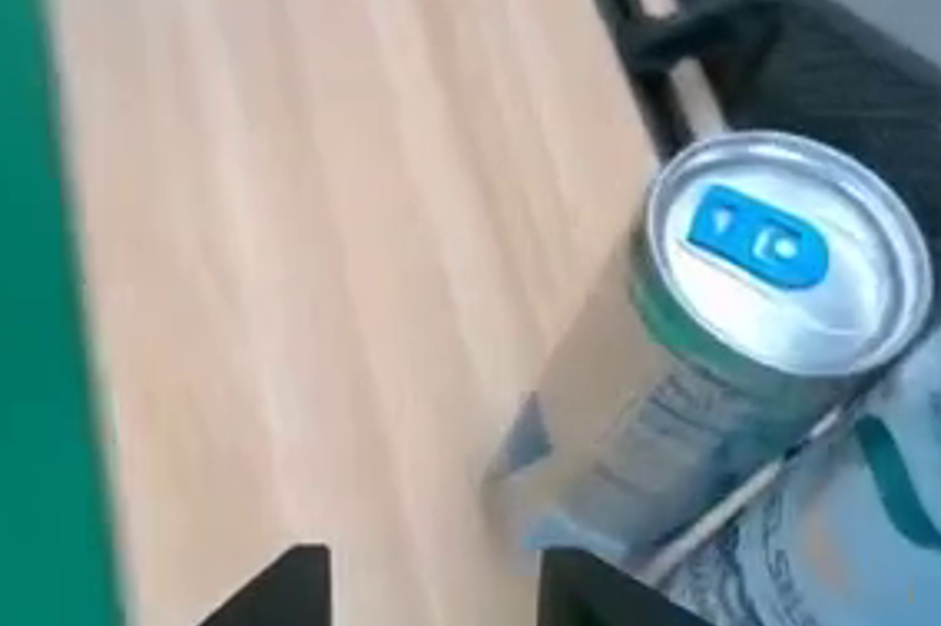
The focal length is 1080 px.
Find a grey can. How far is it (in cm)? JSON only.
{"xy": [763, 289], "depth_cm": 18.5}
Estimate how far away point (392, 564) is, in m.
0.296
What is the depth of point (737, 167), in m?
0.196
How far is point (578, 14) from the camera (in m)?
0.391
